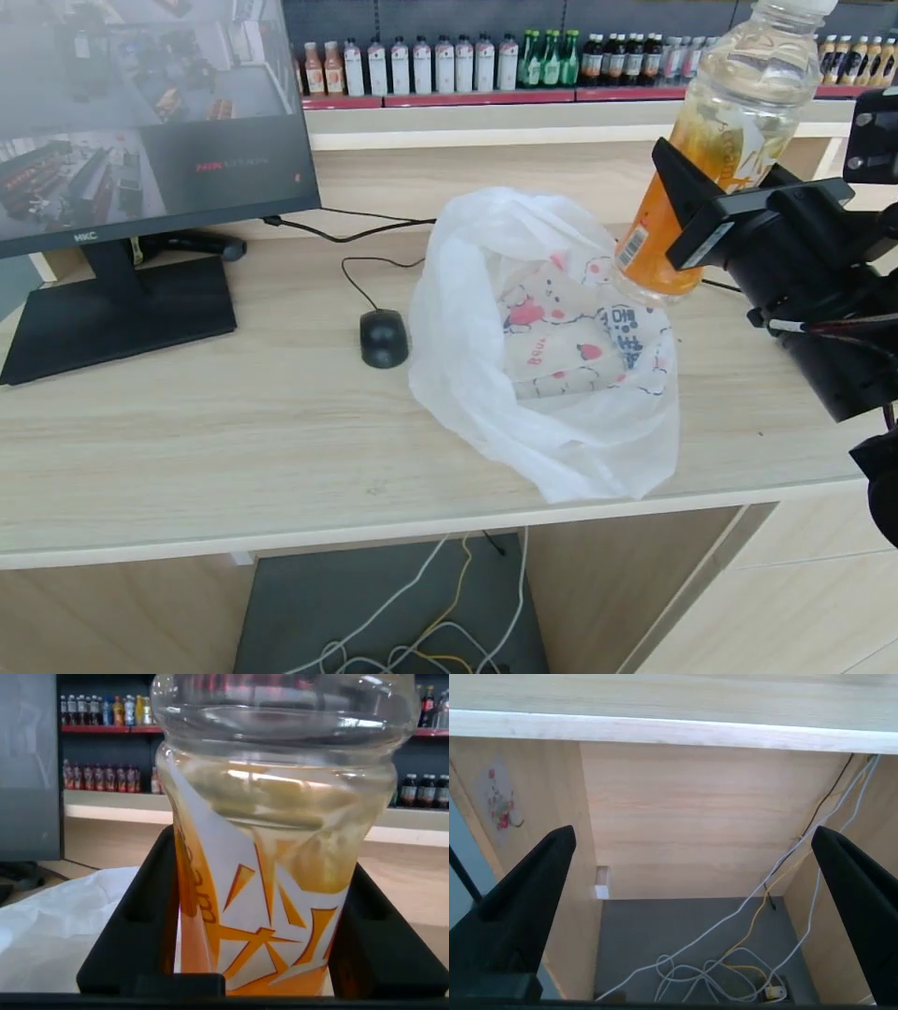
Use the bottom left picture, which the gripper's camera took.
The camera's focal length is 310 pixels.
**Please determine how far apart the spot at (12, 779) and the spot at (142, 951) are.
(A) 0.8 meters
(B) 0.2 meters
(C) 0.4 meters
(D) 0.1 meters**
(C) 0.4 meters

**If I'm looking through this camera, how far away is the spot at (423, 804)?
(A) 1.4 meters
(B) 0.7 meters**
(A) 1.4 meters

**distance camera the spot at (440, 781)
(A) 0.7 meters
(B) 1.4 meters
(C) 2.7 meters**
(B) 1.4 meters

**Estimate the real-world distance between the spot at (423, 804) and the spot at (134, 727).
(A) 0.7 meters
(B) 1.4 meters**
(B) 1.4 meters

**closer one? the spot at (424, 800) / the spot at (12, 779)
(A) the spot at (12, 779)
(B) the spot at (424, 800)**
(A) the spot at (12, 779)

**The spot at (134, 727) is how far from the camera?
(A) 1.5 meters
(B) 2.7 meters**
(A) 1.5 meters

